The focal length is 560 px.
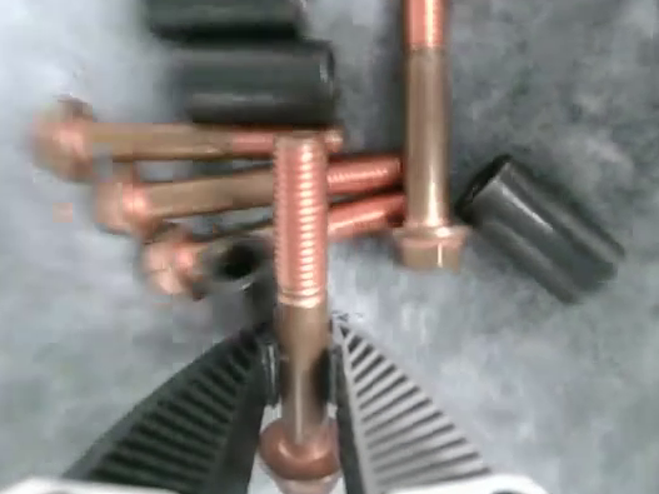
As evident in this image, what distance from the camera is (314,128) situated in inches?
4.95

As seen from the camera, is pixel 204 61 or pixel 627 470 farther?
pixel 627 470

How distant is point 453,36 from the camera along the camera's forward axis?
0.125 m

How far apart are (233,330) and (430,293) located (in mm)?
52

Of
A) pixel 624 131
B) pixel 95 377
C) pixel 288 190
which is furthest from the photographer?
pixel 95 377

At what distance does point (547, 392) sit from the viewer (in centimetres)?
14.0

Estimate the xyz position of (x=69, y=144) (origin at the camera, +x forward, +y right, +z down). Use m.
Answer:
(0.130, -0.060, -0.024)

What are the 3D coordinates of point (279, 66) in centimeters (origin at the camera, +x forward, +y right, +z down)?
(11.9, -1.1, -3.8)

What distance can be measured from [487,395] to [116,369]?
0.098m

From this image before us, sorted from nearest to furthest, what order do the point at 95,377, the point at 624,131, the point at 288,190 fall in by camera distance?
the point at 288,190 → the point at 624,131 → the point at 95,377

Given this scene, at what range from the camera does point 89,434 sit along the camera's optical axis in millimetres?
160

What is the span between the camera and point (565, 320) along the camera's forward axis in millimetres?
136

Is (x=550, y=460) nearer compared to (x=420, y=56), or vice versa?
(x=420, y=56)

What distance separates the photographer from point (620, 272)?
0.132 metres

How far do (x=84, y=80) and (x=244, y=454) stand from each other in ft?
0.321

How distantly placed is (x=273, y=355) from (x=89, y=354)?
0.070 metres

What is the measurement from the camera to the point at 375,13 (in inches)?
4.96

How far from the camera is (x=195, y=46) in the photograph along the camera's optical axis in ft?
0.399

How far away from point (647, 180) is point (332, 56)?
7.4 cm

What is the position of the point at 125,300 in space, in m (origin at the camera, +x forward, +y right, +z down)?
(0.150, -0.054, 0.014)

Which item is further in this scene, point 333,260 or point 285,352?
point 333,260

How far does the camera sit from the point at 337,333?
0.114 meters

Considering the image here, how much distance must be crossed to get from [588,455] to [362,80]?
10.7 cm
